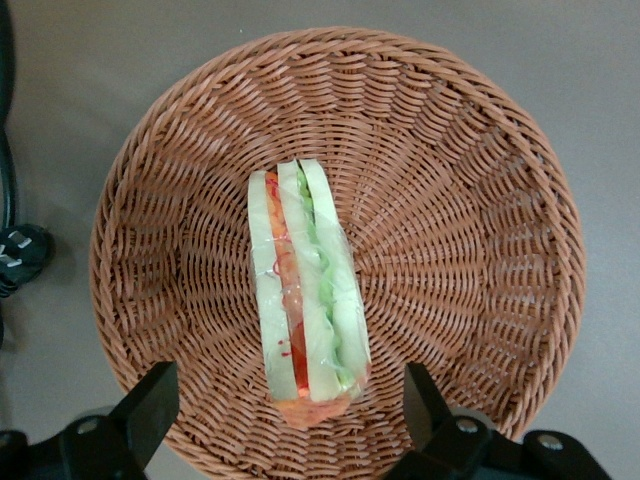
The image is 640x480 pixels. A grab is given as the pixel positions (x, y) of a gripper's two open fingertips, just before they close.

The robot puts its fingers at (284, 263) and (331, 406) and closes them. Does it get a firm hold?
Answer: No

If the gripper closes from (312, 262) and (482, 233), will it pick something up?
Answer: No

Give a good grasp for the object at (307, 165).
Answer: [[230, 337], [403, 313]]

